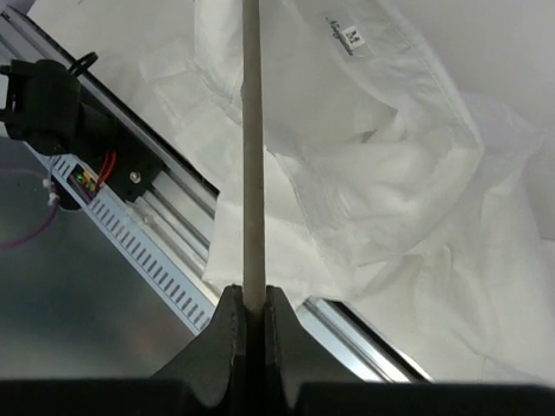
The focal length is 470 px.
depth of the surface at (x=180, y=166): 55.7 cm
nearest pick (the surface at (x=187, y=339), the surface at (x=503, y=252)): the surface at (x=503, y=252)
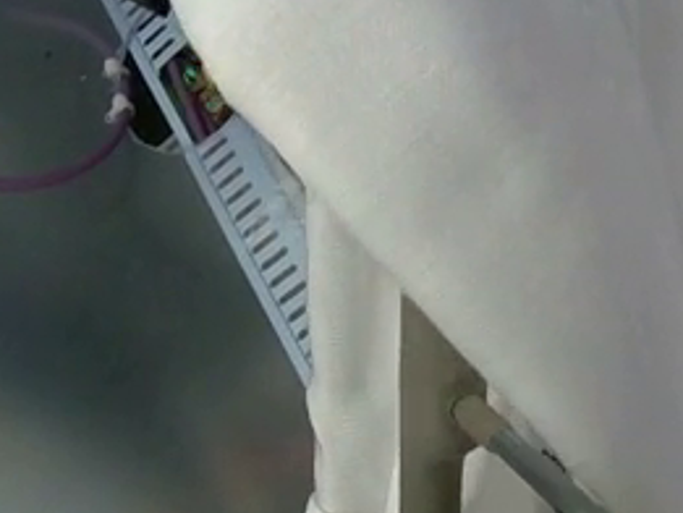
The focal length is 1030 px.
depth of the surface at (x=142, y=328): 56.9 cm
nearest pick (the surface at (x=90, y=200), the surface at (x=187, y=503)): the surface at (x=187, y=503)
